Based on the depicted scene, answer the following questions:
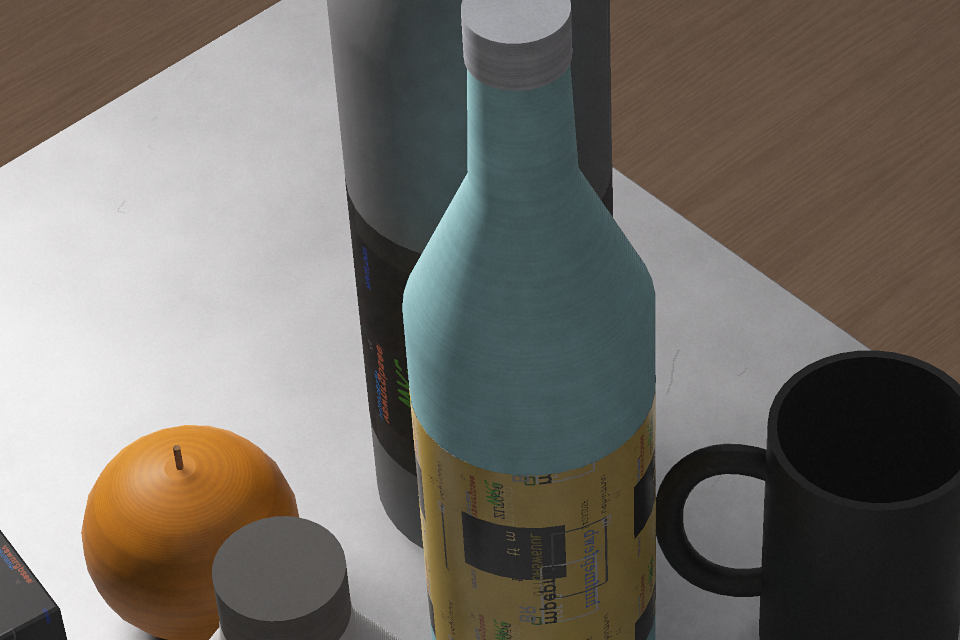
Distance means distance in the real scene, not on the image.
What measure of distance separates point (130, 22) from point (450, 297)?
60.27 inches

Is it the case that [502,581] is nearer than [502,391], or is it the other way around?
[502,391]

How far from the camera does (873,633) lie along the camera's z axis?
97.2 centimetres

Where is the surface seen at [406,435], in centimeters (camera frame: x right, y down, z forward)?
(-2.5, 4.0, 102.2)

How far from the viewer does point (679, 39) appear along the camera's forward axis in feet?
7.573

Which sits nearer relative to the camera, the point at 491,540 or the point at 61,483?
the point at 491,540

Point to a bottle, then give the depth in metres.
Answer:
[532,365], 0.858 metres

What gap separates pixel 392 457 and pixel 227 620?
0.382 m

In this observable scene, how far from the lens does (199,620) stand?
100.3cm

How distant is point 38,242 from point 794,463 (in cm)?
34.6

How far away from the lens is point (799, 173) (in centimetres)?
219.9

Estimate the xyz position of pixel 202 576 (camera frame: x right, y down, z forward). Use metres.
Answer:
(-0.093, 0.086, 0.993)

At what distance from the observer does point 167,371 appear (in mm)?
1129

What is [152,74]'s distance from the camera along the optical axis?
230.6cm

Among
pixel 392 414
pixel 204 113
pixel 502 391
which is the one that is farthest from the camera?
pixel 204 113

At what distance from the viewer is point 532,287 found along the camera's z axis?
84.9 cm

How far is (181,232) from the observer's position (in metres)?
1.181

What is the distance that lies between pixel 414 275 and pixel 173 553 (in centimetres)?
16.3
